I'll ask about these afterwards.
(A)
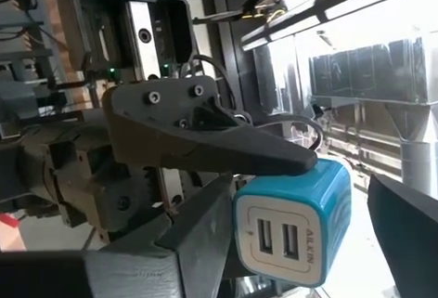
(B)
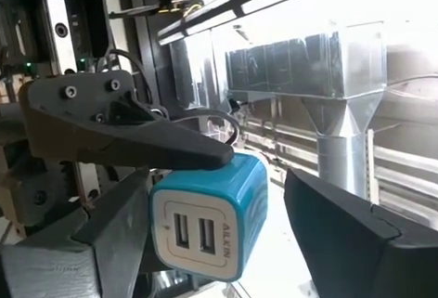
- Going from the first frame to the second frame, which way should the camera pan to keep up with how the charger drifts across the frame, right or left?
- left
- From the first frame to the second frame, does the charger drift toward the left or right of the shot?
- left
